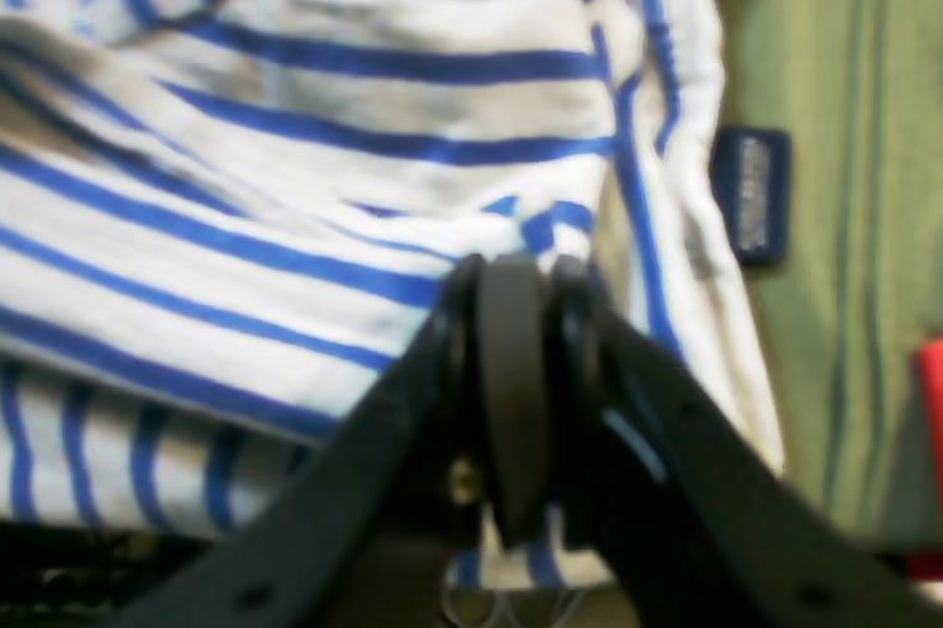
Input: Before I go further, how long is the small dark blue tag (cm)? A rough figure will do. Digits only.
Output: 3
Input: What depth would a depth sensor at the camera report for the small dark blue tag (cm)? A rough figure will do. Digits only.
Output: 16
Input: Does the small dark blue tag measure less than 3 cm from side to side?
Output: yes
